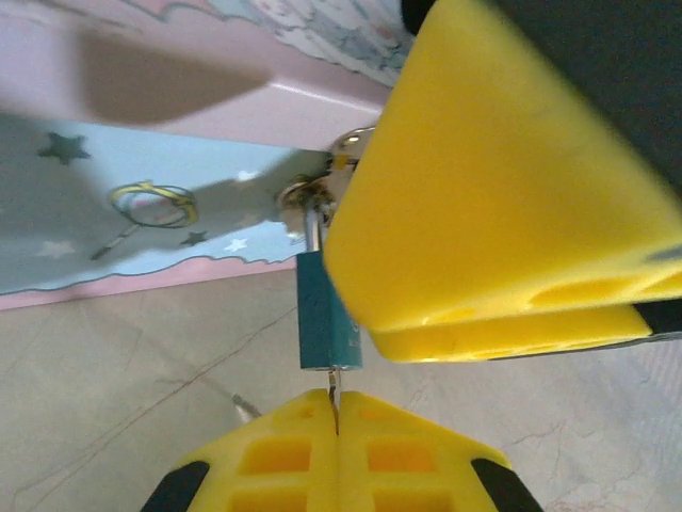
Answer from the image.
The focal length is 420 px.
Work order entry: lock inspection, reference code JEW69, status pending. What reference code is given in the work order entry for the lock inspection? The reference code is JEW69.
Camera distance of the teal padlock located at [327, 320]? Give it in centimetres. 8.6 cm
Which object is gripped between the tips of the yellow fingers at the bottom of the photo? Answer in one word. Key
How much distance separates the camera from the spot at [314, 305]? Give it in centimetres. 8.8 cm
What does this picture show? Yellow gripper fingers hold a key at the bottom of a teal padlock hanging from a latch on a pastel box decorated with stars, while another yellow gripper part is close by on the right.
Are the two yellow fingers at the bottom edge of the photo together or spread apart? They are closed together.
